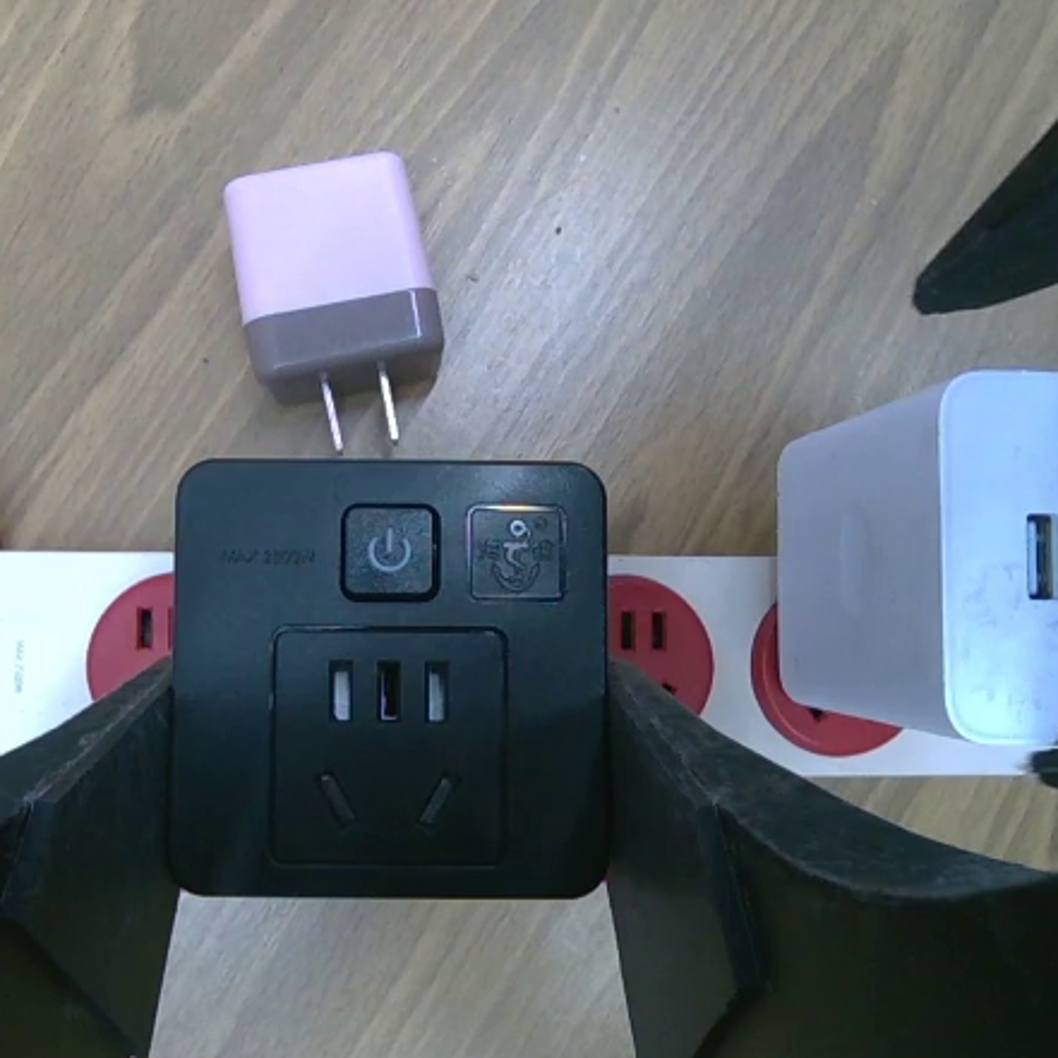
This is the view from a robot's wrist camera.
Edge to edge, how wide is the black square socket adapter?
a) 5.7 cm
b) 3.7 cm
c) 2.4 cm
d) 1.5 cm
a
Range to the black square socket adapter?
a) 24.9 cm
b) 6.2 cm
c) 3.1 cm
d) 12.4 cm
d
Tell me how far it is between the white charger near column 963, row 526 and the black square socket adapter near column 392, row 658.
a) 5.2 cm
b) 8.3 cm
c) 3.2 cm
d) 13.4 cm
b
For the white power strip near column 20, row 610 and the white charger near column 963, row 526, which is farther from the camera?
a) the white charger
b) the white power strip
b
